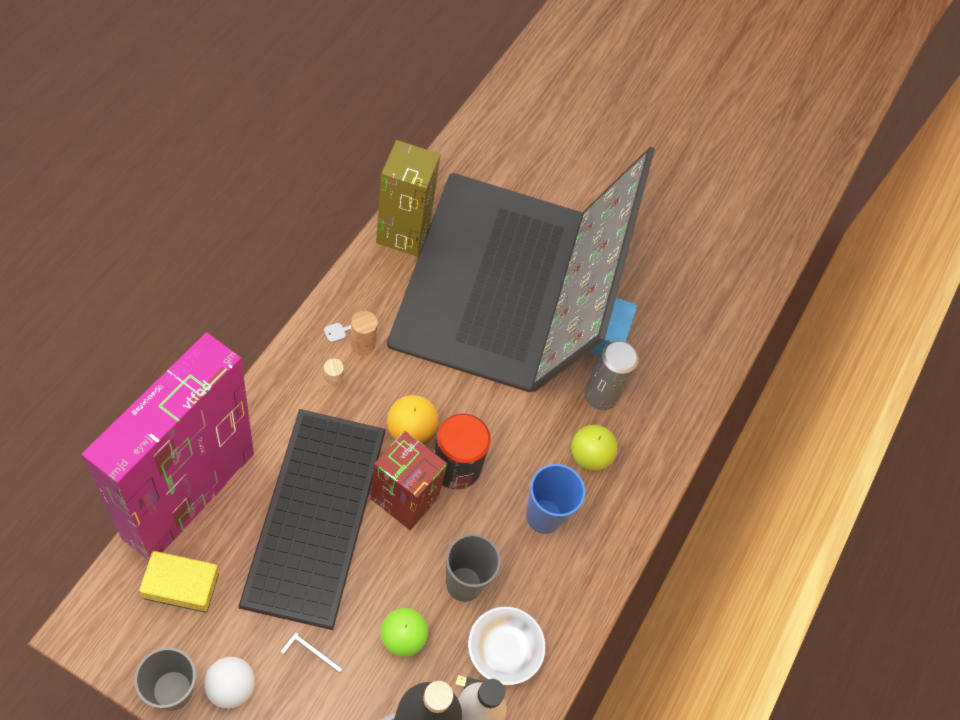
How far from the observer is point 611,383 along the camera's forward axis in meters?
1.636

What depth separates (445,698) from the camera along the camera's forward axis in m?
1.198

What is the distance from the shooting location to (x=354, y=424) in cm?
164.4

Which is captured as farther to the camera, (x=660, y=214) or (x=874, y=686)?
(x=874, y=686)

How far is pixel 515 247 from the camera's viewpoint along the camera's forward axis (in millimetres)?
1825

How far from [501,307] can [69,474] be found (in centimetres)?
111.0

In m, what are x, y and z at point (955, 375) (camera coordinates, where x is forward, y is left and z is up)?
(2.741, -1.157, -0.038)

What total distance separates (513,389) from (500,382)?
23mm

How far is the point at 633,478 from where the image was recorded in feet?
5.497

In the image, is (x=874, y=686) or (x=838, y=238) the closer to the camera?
(x=874, y=686)

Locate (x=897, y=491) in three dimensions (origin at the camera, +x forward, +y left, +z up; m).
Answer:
(2.574, -0.954, -0.301)

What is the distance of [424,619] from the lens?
150.1cm

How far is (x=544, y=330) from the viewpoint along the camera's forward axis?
176.1 cm

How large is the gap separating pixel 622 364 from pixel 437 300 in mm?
326

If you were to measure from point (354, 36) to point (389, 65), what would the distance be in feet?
0.434

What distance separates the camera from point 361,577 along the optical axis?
1.555 metres

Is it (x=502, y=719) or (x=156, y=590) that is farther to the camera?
(x=156, y=590)
